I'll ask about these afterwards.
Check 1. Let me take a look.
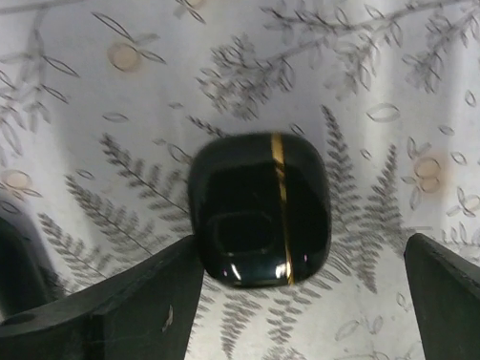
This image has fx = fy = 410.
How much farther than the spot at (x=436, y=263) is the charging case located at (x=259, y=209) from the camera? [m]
0.02

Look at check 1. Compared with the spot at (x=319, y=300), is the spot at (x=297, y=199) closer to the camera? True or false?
true

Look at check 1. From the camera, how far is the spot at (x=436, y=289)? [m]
0.11

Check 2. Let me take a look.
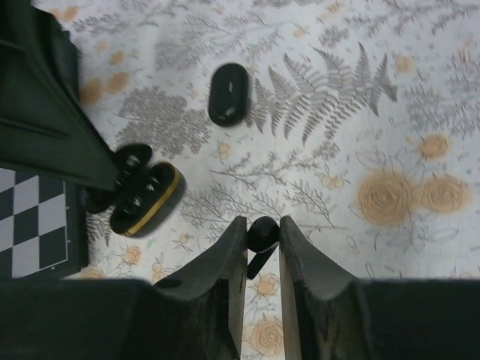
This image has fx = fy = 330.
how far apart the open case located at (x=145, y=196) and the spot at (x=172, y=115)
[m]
0.17

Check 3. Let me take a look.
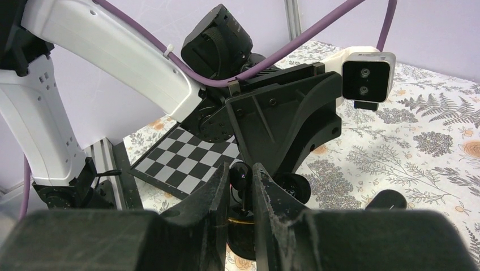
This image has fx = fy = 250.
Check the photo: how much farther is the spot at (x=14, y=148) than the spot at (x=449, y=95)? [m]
0.12

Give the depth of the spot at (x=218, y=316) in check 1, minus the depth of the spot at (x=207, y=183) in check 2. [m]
-0.15

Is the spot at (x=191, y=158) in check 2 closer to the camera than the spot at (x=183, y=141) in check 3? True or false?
true

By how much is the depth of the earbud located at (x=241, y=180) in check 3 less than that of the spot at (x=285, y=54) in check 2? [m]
0.19

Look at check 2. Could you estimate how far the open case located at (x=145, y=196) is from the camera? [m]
0.20

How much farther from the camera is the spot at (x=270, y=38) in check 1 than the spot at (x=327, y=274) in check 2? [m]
0.05

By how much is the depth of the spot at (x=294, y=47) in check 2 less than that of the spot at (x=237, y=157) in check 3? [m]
0.17

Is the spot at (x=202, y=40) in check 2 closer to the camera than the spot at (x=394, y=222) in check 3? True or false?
false

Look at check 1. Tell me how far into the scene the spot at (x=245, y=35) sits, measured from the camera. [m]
0.13

